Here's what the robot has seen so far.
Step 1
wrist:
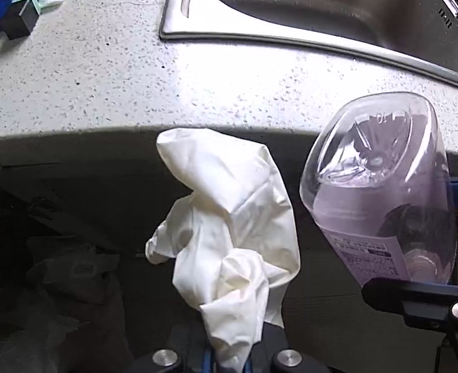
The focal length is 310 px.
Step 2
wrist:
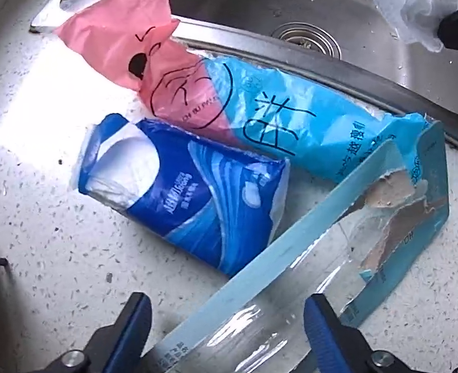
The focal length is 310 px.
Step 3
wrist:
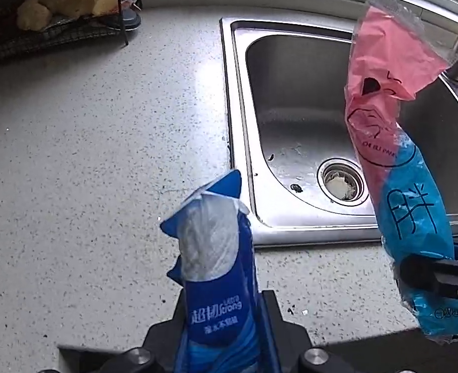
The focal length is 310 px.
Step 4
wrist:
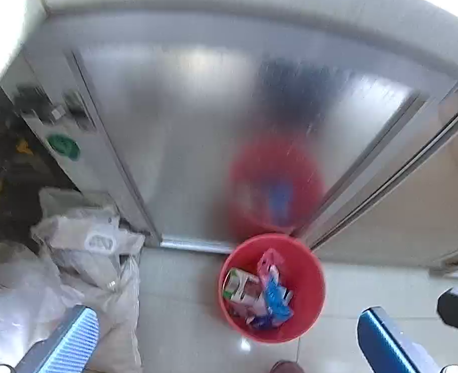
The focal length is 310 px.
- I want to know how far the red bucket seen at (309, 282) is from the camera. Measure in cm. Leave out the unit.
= 60.2
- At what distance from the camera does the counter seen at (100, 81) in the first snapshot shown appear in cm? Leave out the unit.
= 21.2
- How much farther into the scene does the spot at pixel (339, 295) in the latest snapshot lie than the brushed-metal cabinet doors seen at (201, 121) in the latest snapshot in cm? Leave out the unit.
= 47.2
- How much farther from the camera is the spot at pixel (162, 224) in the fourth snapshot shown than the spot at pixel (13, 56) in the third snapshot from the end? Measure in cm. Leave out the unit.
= 42.4
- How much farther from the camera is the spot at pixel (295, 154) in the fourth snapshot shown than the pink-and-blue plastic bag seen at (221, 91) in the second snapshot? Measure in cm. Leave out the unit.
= 18.2
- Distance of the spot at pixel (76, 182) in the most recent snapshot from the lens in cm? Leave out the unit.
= 44.7
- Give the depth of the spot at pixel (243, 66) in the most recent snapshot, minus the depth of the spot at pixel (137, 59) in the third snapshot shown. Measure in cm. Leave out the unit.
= -18.4
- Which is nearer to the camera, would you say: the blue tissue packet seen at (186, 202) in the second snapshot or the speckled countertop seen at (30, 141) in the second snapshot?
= blue tissue packet
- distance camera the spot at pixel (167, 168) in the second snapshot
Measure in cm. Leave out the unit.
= 13.3
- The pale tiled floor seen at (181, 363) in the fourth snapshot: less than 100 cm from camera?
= yes
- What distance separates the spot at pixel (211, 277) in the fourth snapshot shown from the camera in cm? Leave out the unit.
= 75.9
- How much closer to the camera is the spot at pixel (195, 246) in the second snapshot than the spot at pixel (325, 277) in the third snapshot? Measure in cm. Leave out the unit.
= 11.7
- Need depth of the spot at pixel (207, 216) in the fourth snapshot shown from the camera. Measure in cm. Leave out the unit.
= 56.3
